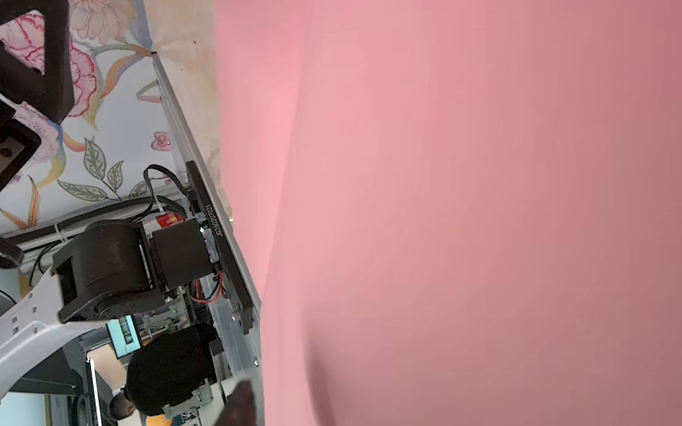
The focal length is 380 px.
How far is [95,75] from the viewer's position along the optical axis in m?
0.533

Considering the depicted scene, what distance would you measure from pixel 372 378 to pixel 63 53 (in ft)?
0.662

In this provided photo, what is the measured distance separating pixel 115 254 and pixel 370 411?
31.2 centimetres

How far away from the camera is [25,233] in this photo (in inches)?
25.12

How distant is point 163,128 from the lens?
65.3 centimetres

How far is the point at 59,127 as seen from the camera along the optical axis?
0.554 m

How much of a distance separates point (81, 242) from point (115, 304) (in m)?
0.067

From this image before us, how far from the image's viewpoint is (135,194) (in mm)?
722

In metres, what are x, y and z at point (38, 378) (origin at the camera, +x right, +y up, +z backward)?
(-0.363, -0.185, -0.435)

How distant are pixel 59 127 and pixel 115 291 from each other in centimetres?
37.4

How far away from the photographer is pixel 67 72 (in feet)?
0.614

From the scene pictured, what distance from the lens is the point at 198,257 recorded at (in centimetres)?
39.2

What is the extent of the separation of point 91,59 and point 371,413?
0.603 meters

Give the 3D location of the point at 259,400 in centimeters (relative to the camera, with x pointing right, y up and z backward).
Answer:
(-11.0, -23.1, -51.0)

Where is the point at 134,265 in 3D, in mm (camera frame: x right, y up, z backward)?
(-198, -46, -349)

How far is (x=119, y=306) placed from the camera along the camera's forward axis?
0.340 metres

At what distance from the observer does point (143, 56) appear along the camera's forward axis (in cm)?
55.1
